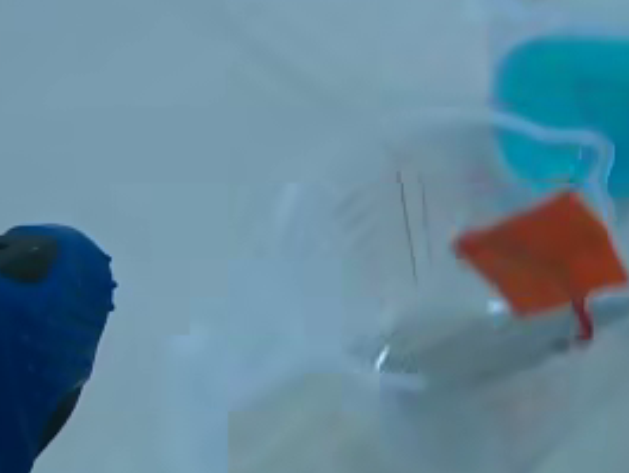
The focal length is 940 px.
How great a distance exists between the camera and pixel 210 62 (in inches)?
17.89

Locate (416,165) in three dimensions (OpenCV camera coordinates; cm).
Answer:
(4.3, -3.0, 39.0)

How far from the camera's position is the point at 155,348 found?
349 millimetres

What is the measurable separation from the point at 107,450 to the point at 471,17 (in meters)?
0.264

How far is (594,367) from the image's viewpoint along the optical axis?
1.033 ft

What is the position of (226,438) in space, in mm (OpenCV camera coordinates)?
(-29, 69, 321)

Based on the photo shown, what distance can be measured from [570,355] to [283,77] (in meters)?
0.197

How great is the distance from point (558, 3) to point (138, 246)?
0.654 ft

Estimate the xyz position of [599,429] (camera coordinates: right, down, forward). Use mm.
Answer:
(94, 63, 300)

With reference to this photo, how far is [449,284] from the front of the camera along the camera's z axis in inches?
13.67

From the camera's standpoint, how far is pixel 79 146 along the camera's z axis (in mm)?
429

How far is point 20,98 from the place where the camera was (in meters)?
0.456

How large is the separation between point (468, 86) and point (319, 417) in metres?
0.176

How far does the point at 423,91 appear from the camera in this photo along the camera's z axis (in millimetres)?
421

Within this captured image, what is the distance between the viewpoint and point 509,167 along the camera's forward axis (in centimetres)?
37.7

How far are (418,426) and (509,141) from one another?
121 millimetres

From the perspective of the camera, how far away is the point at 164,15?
0.485 metres
